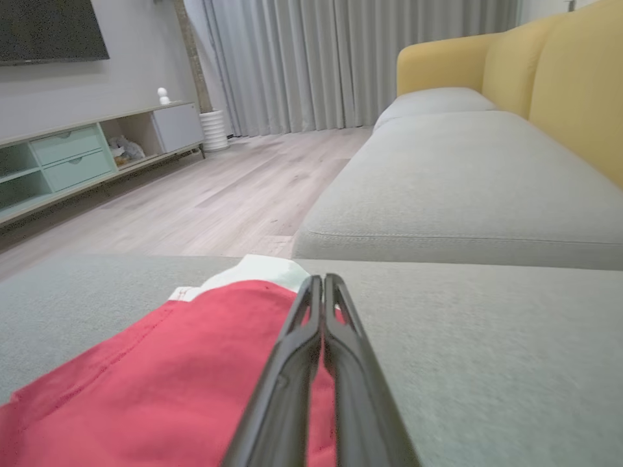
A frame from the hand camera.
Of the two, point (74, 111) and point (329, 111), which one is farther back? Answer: Point (329, 111)
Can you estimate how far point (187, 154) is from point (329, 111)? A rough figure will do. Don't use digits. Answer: Five feet
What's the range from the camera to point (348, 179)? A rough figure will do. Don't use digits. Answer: Two feet
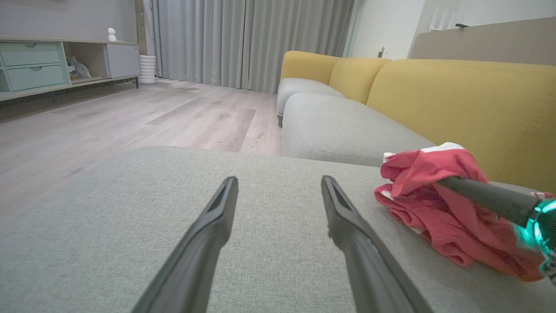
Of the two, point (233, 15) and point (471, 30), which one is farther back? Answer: Point (233, 15)
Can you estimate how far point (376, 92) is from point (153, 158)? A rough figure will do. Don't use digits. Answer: Five feet
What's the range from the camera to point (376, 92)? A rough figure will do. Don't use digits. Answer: Five feet
